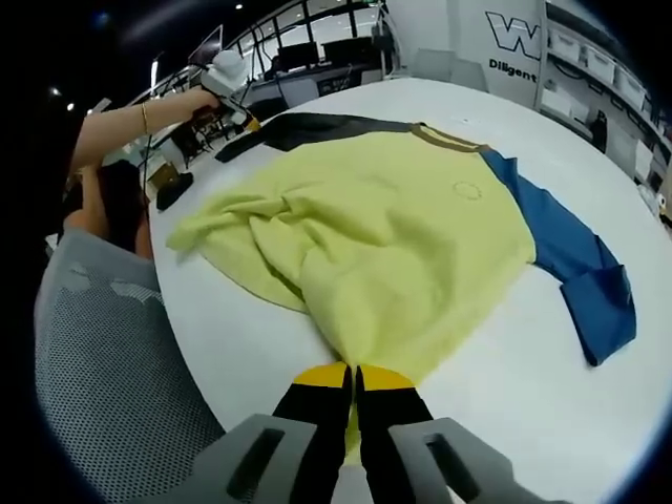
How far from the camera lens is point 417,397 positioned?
2.89 inches

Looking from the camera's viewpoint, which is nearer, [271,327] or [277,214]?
[271,327]

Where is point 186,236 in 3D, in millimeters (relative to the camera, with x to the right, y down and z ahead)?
(-191, -31, 208)

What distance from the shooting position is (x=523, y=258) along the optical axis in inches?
5.80

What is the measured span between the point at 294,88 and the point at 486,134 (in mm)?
2165

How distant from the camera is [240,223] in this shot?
0.719 feet

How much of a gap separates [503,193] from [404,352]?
0.210m

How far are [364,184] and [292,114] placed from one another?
26.6 cm

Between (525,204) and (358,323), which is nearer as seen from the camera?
(358,323)

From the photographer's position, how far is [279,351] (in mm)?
141

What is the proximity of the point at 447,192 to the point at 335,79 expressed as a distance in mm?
2196

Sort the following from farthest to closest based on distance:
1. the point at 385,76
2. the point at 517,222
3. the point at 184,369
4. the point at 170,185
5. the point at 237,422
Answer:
the point at 385,76 > the point at 170,185 > the point at 517,222 > the point at 184,369 > the point at 237,422

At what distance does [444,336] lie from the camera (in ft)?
0.409

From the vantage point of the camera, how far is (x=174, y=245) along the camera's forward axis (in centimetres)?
20.6

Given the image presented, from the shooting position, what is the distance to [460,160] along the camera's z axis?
24.5 centimetres

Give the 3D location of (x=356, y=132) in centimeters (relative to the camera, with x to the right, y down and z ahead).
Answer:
(1.2, -21.6, 32.1)

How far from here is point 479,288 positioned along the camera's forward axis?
0.142 meters
